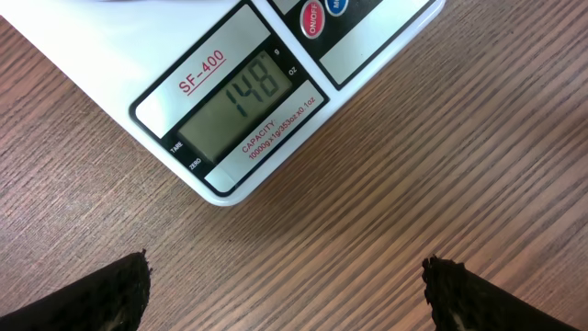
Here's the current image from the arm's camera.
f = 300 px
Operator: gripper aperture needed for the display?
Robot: Around 1.9 centimeters across.
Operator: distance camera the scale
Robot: Estimated at 12.5 centimeters.
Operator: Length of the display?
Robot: around 5.0 centimeters
